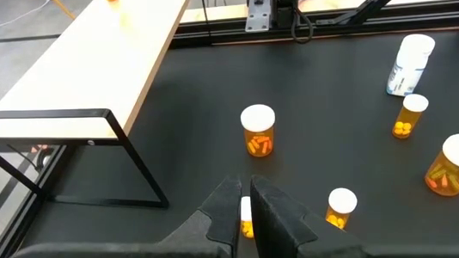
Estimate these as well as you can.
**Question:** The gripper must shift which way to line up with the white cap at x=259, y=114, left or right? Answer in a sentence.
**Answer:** Pretty sure it's right.

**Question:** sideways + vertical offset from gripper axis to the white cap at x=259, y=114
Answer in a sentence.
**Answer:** It's 4.4 centimetres to the right and 3.7 centimetres down.

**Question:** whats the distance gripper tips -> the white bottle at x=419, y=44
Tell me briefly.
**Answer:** Looks like 42.5 centimetres.

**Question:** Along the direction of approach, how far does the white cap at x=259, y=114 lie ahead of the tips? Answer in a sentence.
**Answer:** It's 27.1 centimetres.

